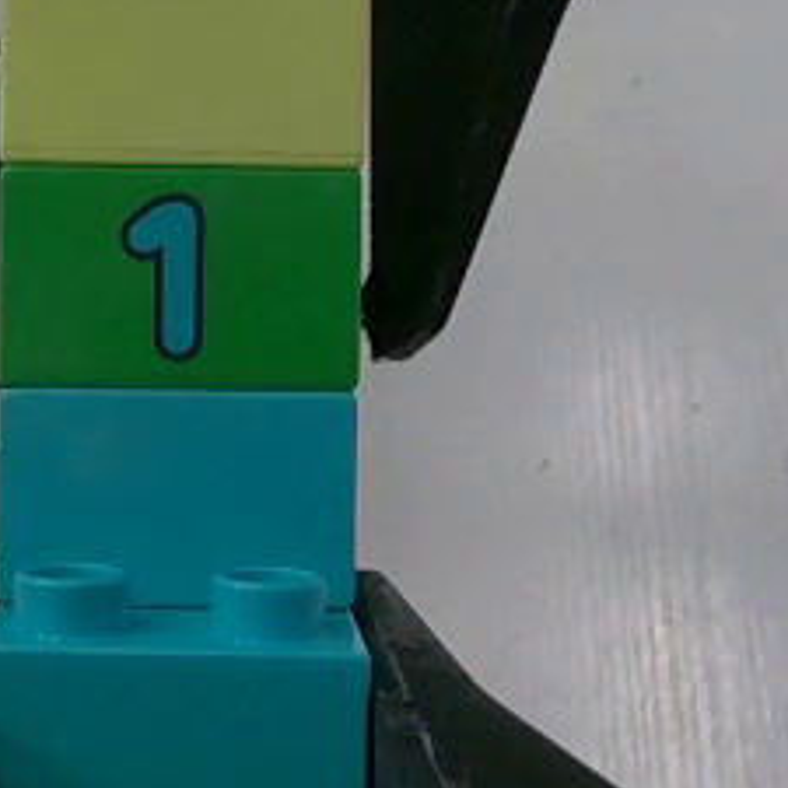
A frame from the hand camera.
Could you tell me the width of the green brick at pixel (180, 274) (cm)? 1.8
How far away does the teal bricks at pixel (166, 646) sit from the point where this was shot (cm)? 11.0
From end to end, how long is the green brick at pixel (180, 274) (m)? 0.031
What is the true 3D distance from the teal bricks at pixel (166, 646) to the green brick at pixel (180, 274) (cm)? 3.1
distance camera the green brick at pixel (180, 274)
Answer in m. 0.118
